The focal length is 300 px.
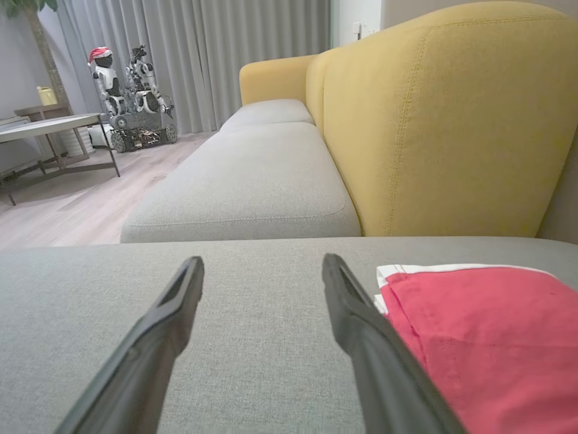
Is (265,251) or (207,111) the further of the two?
(207,111)

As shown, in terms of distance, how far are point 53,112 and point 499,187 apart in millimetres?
3349

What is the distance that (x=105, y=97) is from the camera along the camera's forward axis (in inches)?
126.20

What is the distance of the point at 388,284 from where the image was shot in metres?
0.23

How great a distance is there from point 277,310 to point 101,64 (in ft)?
12.89

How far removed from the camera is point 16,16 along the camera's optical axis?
2531 millimetres

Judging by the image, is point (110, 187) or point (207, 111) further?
point (207, 111)

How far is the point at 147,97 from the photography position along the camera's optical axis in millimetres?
3148

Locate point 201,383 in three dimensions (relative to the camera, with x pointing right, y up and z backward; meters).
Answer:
(-0.074, -0.141, -0.235)

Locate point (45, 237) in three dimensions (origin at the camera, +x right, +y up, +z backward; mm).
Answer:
(-1223, -96, -1356)

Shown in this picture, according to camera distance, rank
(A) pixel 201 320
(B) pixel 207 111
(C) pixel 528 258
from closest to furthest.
(A) pixel 201 320 < (C) pixel 528 258 < (B) pixel 207 111

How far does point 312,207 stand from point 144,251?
35.1cm

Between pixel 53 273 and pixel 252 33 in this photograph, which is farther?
pixel 252 33

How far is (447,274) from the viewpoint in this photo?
0.761ft

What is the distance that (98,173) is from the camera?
237.5cm

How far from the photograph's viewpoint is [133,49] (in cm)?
309.5

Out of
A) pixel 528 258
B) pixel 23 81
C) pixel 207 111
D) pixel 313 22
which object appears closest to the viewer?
pixel 528 258

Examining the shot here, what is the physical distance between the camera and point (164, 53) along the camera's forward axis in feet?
11.12

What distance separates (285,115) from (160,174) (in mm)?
1035

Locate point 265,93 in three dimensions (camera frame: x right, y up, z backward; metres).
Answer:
(-0.219, 1.126, -2.803)

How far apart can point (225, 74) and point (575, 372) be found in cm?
387.5

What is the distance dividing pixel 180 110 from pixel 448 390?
13.171ft

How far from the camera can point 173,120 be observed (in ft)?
10.80
